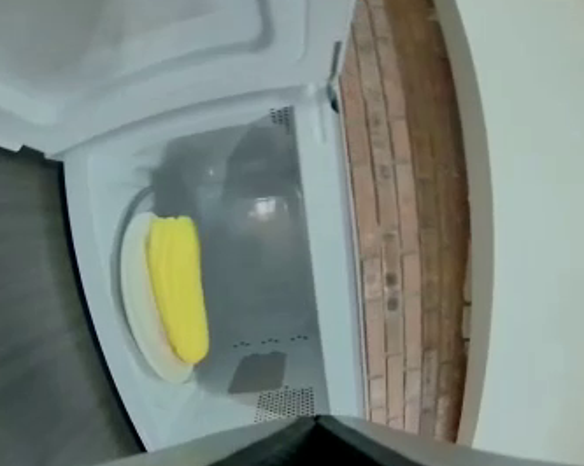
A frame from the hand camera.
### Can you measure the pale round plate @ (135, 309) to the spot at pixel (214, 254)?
roughly 24.7 cm

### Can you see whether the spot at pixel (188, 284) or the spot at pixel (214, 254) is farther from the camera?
the spot at pixel (214, 254)

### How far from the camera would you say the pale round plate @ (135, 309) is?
roughly 22.2 cm

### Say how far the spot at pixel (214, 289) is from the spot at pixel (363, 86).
roughly 64.2 cm

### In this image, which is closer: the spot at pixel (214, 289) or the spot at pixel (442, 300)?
the spot at pixel (214, 289)

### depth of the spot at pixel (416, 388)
roughly 67.9 cm

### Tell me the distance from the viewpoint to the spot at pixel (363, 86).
roughly 69.0 cm

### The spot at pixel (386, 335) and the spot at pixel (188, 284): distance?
roughly 61.9 cm

